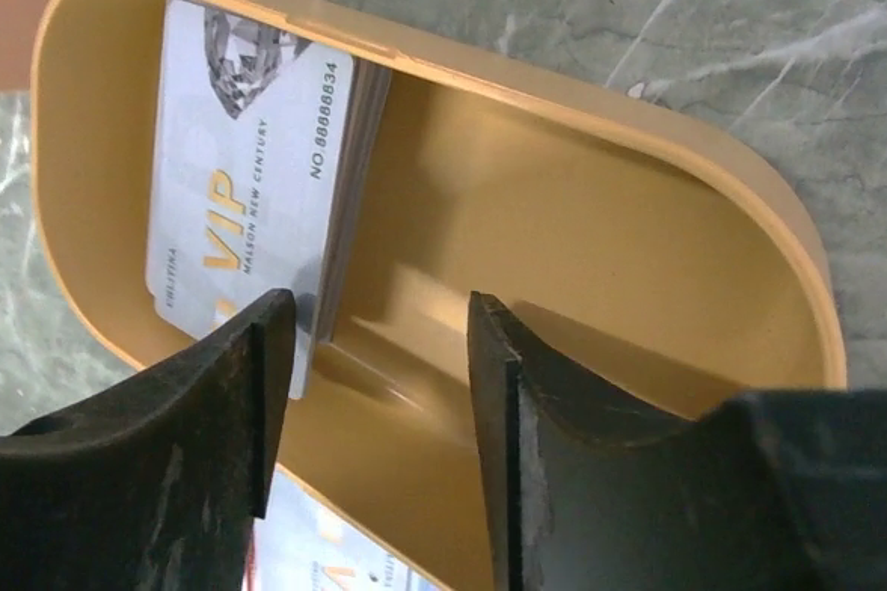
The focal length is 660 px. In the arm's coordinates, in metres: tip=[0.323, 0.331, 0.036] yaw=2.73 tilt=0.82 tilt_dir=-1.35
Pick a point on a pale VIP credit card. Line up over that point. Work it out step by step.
Pale VIP credit card: pixel (254, 85)
Going straight down, the gripper lands at: (429, 282)
Error right in the image ≈ -0.025 m
Error up in the image ≈ 0.050 m
Image right, in the arm's axes = (cos(yaw), sin(yaw)) = (cos(2.73), sin(2.73)) = (-0.916, 0.400)
Image up, in the arm's axes = (-sin(yaw), cos(yaw)) = (-0.400, -0.916)
Move = error right × image right + error up × image up = -0.025 × (-0.916, 0.400) + 0.050 × (-0.400, -0.916) = (0.003, -0.056) m
Target = tip + move = (0.323, 0.331) + (0.003, -0.056) = (0.326, 0.275) m
Distance to move = √(0.003² + (-0.056)²) = 0.056 m
Lined up already (within 0.02 m)? 0.056 ≥ 0.02, so no
